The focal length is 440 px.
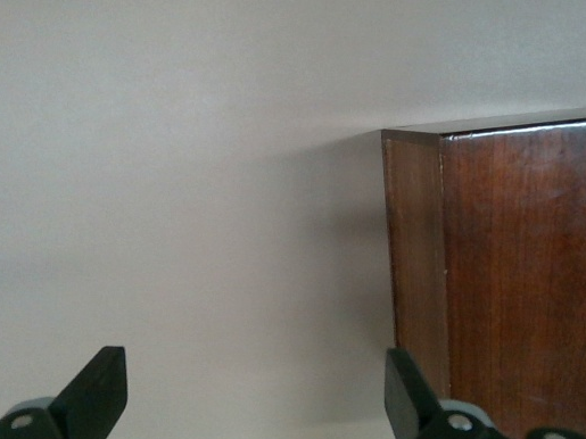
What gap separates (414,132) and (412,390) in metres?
0.33

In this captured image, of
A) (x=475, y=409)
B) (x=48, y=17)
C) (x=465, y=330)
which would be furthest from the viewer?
(x=48, y=17)

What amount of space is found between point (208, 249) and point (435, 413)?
1.594 feet

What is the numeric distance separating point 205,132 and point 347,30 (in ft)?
0.70

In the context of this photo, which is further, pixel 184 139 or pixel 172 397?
pixel 172 397

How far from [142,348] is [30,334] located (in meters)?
0.16

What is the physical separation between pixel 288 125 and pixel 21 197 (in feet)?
1.18

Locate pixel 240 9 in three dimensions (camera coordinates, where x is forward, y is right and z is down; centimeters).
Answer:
(51.8, -6.3, -25.2)

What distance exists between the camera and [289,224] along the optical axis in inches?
22.65

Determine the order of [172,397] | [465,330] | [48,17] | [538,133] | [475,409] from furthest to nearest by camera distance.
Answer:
1. [172,397]
2. [48,17]
3. [465,330]
4. [538,133]
5. [475,409]

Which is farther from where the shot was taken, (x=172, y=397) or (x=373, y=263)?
(x=172, y=397)

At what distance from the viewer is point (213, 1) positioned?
515mm

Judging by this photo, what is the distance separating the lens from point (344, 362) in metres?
0.62

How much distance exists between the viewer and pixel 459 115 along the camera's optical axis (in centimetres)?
54.9

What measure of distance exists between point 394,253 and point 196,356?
0.30m

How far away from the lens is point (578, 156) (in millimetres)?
351

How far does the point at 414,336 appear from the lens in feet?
1.64

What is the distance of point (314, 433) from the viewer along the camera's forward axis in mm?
643

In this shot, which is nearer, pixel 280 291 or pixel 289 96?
pixel 289 96

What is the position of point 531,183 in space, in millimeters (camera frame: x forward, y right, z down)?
(355, 191, -29)

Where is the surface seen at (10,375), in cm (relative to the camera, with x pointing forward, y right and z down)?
(61.4, -39.7, 22.0)

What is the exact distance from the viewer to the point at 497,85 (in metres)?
0.54

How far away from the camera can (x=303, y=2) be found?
518mm
